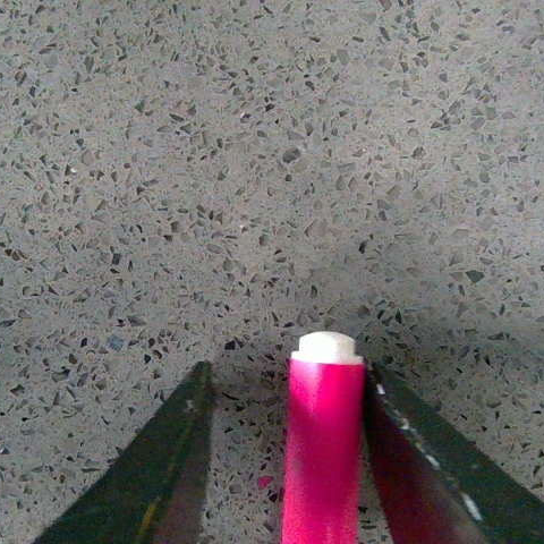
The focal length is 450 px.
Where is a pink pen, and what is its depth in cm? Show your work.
Position in the image: (326, 371)
Endpoints: (287, 437), (360, 440)
Apparent span = √((360 - 287)² + (440 - 437)²) = 73 px
Actual span ≈ 1.4 cm
Depth = focal length · actual span / apparent span = 450 · 1.4 / 73 = 8.6 cm
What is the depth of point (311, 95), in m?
0.11
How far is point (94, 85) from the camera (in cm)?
11.3
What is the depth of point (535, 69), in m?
0.11
